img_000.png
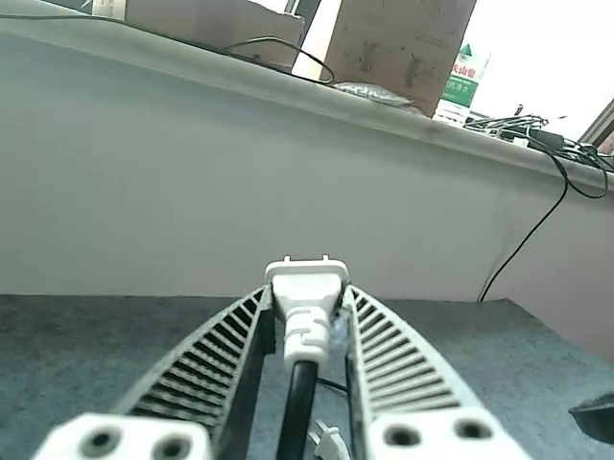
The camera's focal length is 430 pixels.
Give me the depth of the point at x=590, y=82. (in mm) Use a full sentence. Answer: From the viewpoint of this photo, the point at x=590, y=82 is 1158 millimetres away.
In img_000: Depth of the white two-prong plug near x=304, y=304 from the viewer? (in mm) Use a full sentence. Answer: The depth of the white two-prong plug near x=304, y=304 is 130 millimetres.
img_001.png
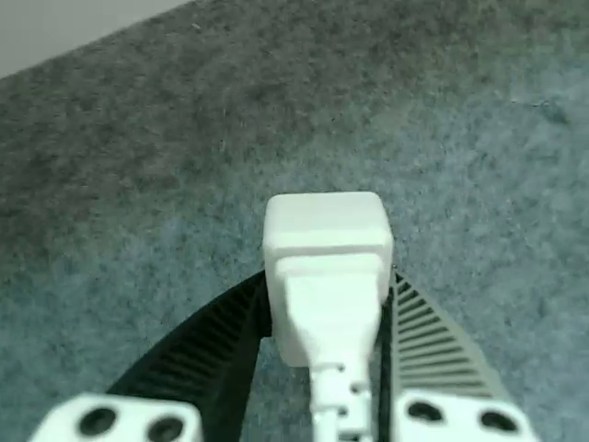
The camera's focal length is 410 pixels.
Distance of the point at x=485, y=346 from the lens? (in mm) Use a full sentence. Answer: In this image, the depth of the point at x=485, y=346 is roughly 148 millimetres.
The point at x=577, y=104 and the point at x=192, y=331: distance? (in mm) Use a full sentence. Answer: A straight line from the point at x=577, y=104 to the point at x=192, y=331 would be 178 millimetres long.
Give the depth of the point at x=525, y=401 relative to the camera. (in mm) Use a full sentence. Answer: Seen from the camera, the point at x=525, y=401 lies at a depth of 141 millimetres.
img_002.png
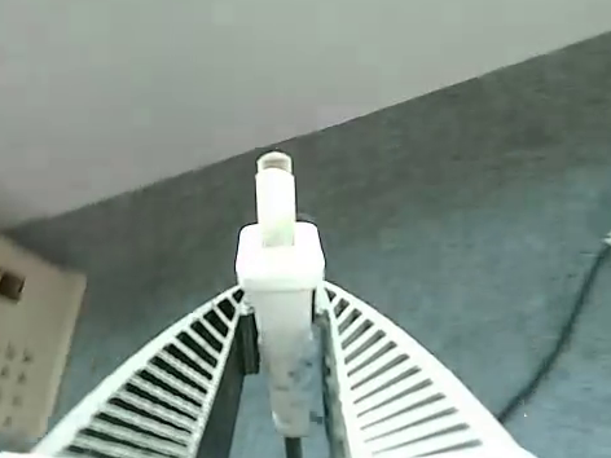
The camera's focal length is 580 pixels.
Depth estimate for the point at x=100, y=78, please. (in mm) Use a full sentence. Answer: The point at x=100, y=78 appears at a camera distance of 396 millimetres.
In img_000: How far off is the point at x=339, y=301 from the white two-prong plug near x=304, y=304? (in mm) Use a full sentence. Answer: distance from the white two-prong plug near x=304, y=304 to the point at x=339, y=301 is roughly 12 millimetres
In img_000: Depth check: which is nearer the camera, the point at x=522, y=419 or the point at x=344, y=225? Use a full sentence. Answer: Between the point at x=522, y=419 and the point at x=344, y=225, the one more in the foreground is the point at x=522, y=419.
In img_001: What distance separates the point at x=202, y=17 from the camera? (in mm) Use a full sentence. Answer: Along the camera's viewing axis, the point at x=202, y=17 is 208 millimetres out.
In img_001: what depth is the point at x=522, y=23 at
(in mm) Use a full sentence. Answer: The z-distance from the camera to the point at x=522, y=23 is 189 millimetres.
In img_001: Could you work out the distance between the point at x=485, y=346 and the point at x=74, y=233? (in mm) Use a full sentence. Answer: The point at x=74, y=233 lies at a distance from the point at x=485, y=346 of about 169 millimetres.
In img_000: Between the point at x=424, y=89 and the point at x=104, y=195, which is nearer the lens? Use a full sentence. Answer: The point at x=104, y=195 and the point at x=424, y=89 differ in depth, and the closer of them is the point at x=104, y=195.
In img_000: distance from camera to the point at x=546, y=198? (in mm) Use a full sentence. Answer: The camera is separated from the point at x=546, y=198 by 714 millimetres.
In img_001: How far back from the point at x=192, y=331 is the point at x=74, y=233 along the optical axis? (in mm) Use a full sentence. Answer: The additional distance from the camera to the point at x=74, y=233, beyond the point at x=192, y=331, is 79 millimetres.
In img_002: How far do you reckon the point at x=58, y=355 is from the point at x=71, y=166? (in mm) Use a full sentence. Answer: The straight-line distance between the point at x=58, y=355 and the point at x=71, y=166 is 151 millimetres.
